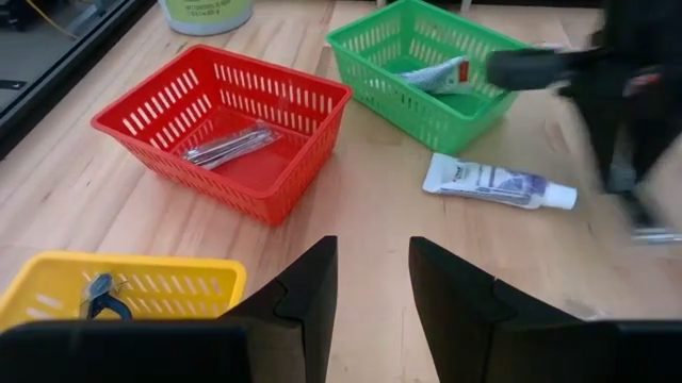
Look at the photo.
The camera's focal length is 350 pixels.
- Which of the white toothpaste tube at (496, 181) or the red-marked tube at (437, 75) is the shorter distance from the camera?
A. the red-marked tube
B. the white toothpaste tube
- B. the white toothpaste tube
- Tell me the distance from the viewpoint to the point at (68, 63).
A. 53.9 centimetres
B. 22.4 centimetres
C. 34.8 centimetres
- C. 34.8 centimetres
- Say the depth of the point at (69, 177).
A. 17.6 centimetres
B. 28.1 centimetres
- B. 28.1 centimetres
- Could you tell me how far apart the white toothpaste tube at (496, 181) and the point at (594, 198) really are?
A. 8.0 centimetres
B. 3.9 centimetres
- A. 8.0 centimetres
